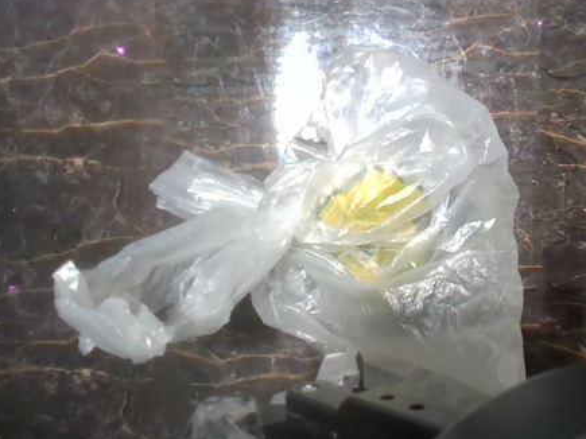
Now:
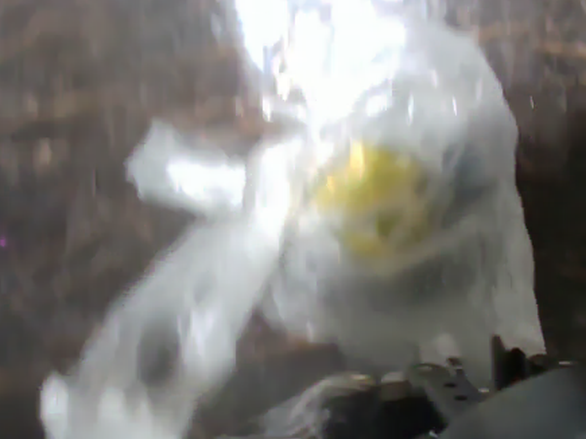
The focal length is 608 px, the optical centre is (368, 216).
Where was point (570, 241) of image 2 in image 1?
hidden
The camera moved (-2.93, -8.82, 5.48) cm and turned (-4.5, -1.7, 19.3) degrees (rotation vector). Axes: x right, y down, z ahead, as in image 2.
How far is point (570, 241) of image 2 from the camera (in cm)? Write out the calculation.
Same point in image 1: hidden, so can't triangulate
Depth by eye ≈ 36.2 cm
